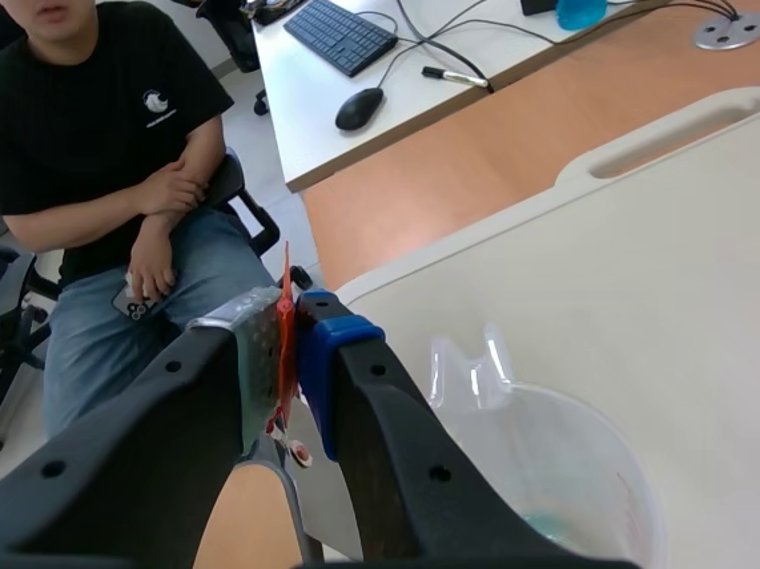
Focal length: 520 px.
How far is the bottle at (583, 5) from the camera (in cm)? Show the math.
Physical span ≈ 6.9 cm
Opposite edges: (557, 5), (606, 5)
Span in the image = 606 - 557 = 49 px
Depth = focal length * physical span / span in the image = 520 * 6.9 / 49 = 73.2 cm
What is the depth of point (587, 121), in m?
0.665
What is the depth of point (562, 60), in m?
0.756
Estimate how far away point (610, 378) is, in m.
0.253
